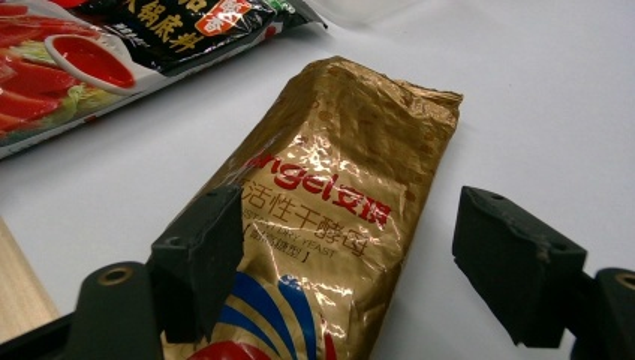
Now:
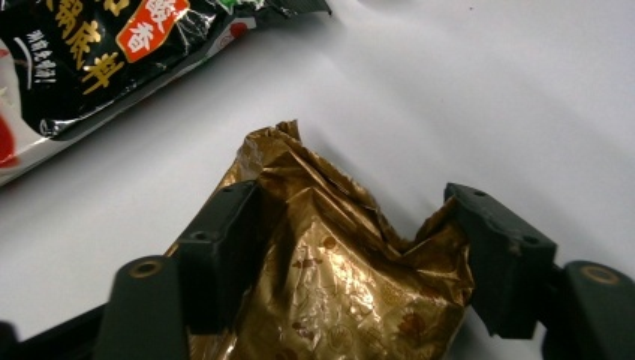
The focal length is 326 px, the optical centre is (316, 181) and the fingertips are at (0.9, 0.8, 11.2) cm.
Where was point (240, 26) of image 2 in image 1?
[272, 29]
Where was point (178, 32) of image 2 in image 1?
[242, 21]
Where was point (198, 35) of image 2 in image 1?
[255, 24]
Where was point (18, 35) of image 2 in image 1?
[107, 24]
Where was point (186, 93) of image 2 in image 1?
[234, 68]
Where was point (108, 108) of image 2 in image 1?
[198, 58]
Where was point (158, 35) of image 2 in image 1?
[227, 23]
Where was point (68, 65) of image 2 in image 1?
[155, 40]
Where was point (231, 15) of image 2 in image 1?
[275, 16]
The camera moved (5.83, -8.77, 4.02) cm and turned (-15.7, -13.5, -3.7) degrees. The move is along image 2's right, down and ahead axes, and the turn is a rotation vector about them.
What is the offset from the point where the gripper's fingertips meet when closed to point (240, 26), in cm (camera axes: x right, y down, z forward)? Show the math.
Match in image 1: (272, 29)
Lens distortion: small
Corrected for the turn = (272, 29) rotated by (15.7, 13.5, 3.7) degrees = (364, -100)
Disparity in y = -100 - 26 = -126 px
Pixels from centre = -100 - 181 = -281 px
Depth = (focal length * move down - pixels from centre * move ahead) / disparity = (326 * (-8.77) - (-281) * 4.02) / (-126) = (-2859.02 - (-1129.62)) / (-126) = -1729.4 / (-126) = 13.7 cm
Right of the camera = (x - centre x) * depth / focal length = (240 - 316) * 13.7 / 326 = -3.2 cm
Down from the camera = (y - centre y) * depth / focal length = (26 - 181) * 13.7 / 326 = -6.5 cm
From the fingertips = (right, down, depth) - fingertips = (-3.2, -6.5, 13.7) - (0.9, 0.8, 11.2) = (-4.1, -7.3, 2.5) cm
Would closing now pinch that exact spot? no
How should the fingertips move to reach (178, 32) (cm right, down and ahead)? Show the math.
Match in image 1: (242, 21)
Lens distortion: small
Corrected for the turn = (242, 21) rotated by (15.7, 13.5, 3.7) degrees = (329, -108)
Disparity in x = 329 - 178 = 151 px
Pixels from centre = 329 - 316 = 13 px
Depth = (focal length * move right - pixels from centre * move ahead) / disparity = (326 * 5.83 - 13 * 4.02) / 151 = (1900.58 - 52.26) / 151 = 1848.32 / 151 = 12.2 cm
Right of the camera = (x - centre x) * depth / focal length = (178 - 316) * 12.2 / 326 = -5.2 cm
Down from the camera = (y - centre y) * depth / focal length = (32 - 181) * 12.2 / 326 = -5.6 cm
From the fingertips = (right, down, depth) - fingertips = (-5.2, -5.6, 12.2) - (0.9, 0.8, 11.2) = (-6.1, -6.4, 1.0) cm
Would closing now pinch that exact spot? no
